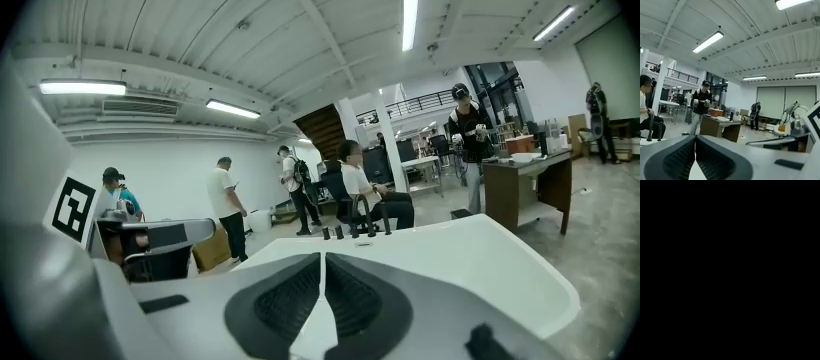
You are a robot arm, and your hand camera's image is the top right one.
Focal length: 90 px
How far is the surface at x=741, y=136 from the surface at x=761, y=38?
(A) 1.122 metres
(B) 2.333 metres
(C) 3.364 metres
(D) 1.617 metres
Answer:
C
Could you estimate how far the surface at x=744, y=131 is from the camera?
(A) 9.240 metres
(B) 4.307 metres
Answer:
B
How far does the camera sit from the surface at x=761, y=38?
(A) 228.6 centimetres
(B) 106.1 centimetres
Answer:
A
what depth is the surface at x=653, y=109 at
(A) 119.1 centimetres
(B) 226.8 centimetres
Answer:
B
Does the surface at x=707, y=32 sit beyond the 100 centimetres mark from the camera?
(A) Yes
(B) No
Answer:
A
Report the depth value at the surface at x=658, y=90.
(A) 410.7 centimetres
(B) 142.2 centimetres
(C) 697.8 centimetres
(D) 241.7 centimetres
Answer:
D
